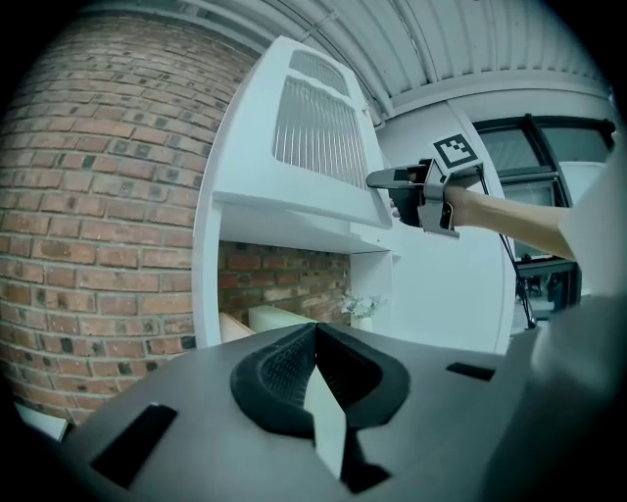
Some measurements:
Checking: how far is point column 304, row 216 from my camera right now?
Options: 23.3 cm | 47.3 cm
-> 23.3 cm
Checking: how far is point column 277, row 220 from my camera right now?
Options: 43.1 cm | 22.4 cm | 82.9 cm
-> 22.4 cm
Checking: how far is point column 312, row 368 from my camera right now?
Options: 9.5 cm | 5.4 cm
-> 9.5 cm
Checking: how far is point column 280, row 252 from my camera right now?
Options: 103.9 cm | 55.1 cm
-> 55.1 cm
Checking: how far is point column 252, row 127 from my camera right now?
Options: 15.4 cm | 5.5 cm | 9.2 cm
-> 15.4 cm
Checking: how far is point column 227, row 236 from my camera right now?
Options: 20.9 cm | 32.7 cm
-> 32.7 cm
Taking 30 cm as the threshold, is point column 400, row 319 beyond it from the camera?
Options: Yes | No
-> Yes
